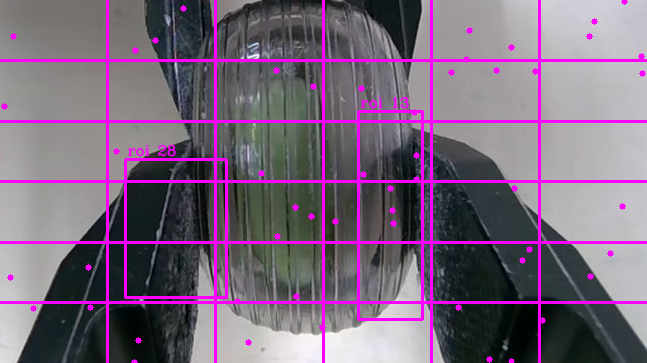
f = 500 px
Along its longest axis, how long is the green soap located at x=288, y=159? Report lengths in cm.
About 3.6 centimeters.

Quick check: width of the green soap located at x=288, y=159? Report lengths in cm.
About 1.6 centimeters.

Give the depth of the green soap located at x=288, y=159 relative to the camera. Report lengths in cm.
About 8.3 centimeters.

